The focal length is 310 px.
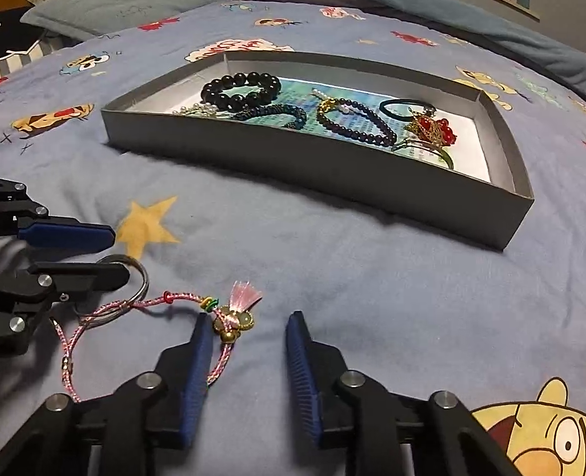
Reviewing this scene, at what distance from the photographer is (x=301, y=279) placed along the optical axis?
5.08 inches

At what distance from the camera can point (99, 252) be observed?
143 millimetres

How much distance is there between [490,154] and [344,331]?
18.8cm

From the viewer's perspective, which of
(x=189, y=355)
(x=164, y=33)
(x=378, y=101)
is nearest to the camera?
(x=189, y=355)

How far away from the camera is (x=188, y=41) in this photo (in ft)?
1.53

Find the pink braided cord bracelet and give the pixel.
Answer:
(224, 361)

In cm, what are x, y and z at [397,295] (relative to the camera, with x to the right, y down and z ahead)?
(4.4, 2.4, 12.2)

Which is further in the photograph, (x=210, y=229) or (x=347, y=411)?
(x=210, y=229)

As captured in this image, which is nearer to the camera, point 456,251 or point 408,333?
point 408,333

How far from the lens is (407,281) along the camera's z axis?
0.13 m

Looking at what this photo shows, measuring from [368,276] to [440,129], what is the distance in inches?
6.39

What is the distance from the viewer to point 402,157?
0.13 metres

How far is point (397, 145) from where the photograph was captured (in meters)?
0.21

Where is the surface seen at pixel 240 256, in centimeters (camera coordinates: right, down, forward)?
(-2.4, 0.8, 13.8)

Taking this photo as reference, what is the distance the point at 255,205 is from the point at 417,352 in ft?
0.35

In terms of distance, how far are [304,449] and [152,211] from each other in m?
0.14

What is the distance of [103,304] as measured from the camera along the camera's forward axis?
0.12 m

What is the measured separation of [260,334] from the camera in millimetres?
113
